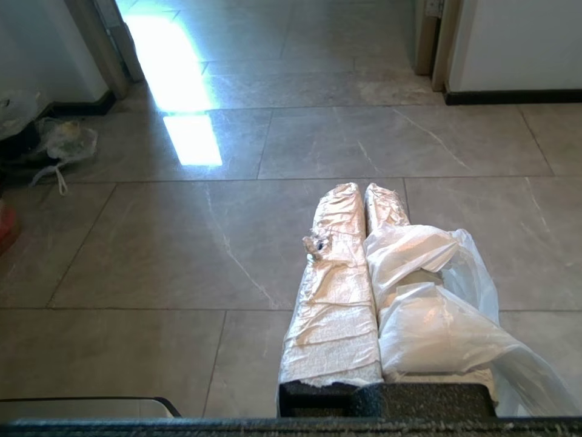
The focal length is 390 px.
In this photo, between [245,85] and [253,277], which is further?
[245,85]

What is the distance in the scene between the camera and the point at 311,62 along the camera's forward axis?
159.2 cm

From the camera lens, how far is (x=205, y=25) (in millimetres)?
1973

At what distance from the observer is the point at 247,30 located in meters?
1.882

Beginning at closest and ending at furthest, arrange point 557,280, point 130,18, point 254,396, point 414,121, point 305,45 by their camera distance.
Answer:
point 254,396, point 557,280, point 414,121, point 305,45, point 130,18

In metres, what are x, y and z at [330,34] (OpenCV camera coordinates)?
(0.181, -0.834, 1.770)

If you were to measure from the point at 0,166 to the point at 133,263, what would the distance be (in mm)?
550

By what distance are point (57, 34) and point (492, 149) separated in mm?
1379

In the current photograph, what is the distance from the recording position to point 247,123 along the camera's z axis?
133.4cm

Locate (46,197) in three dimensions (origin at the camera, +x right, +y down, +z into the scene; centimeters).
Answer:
(-69.6, -5.9, 118.2)

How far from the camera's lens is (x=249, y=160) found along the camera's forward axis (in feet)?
3.931

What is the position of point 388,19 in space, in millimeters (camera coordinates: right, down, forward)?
(470, -963, 1851)

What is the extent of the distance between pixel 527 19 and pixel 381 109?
495 mm

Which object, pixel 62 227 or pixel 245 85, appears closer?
pixel 62 227

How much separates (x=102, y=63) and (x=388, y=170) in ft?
3.532

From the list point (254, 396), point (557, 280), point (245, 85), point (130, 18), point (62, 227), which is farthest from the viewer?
point (130, 18)

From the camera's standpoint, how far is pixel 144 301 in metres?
0.897

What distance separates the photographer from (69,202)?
1.154m

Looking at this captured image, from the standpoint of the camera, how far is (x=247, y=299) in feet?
2.851

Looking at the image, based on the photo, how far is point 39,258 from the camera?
1024 millimetres

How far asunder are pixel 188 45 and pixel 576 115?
1.592m

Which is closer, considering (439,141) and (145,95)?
(439,141)

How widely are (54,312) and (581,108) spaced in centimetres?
161.3
